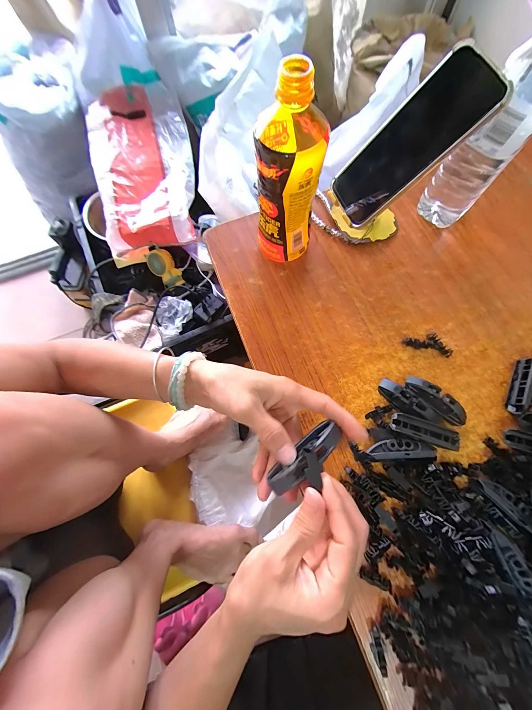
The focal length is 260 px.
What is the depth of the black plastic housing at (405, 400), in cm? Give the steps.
Opposite edges: (381, 381), (437, 422)
Real size ~ 8.1 cm
Apparent size = sqrt((437 - 381)**2 + (422 - 381)**2) = 69 px
Distance from the camera = focal length * real size / apparent size = 260 * 8.1 / 69 = 30.5 cm
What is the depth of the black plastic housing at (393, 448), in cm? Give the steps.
Opposite edges: (351, 450), (436, 450)
Real size ~ 9.0 cm
Apparent size = 436 - 351 = 85 px
Distance from the camera = focal length * real size / apparent size = 260 * 9.0 / 85 = 27.5 cm
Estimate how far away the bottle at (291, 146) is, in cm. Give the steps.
Opposite edges: (307, 57), (267, 258)
Real size ~ 22.9 cm
Apparent size = sqrt((307 - 267)**2 + (258 - 57)**2) = 205 px
Distance from the camera = focal length * real size / apparent size = 260 * 22.9 / 205 = 29.0 cm
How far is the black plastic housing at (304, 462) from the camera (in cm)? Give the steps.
Opposite edges: (275, 494), (341, 431)
Real size ~ 7.2 cm
Apparent size = sqrt((341 - 275)**2 + (494 - 431)**2) = 91 px
Distance from the camera = focal length * real size / apparent size = 260 * 7.2 / 91 = 20.6 cm
